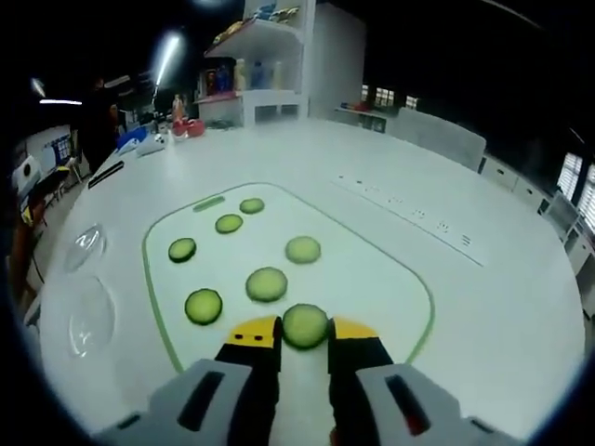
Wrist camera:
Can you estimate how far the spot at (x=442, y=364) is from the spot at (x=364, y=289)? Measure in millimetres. around 97 millimetres
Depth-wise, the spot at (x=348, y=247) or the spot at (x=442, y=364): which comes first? the spot at (x=442, y=364)
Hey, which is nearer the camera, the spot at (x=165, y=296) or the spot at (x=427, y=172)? the spot at (x=165, y=296)
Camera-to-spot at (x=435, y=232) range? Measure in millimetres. around 223 millimetres
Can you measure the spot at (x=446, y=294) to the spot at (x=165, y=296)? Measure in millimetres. around 255 millimetres
